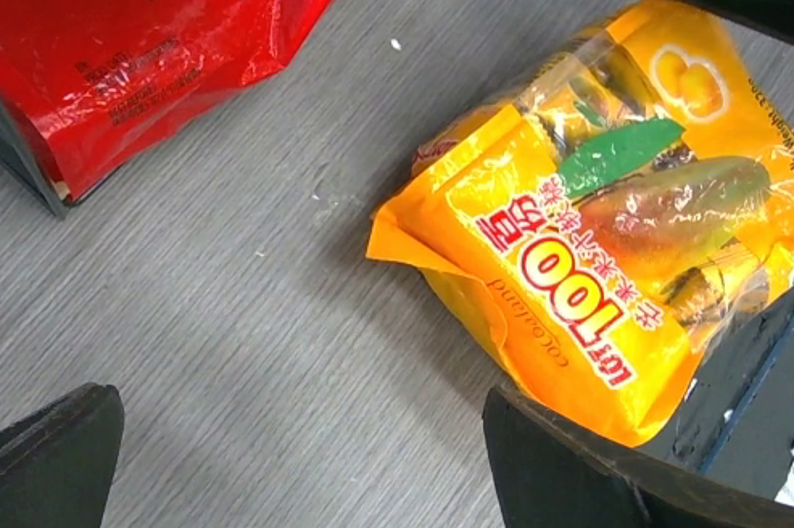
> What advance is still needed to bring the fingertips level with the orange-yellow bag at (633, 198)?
10.4 centimeters
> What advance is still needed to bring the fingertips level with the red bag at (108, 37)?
9.8 centimeters
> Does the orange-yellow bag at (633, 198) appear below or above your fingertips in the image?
above
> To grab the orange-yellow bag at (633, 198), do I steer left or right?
right
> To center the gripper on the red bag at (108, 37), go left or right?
left
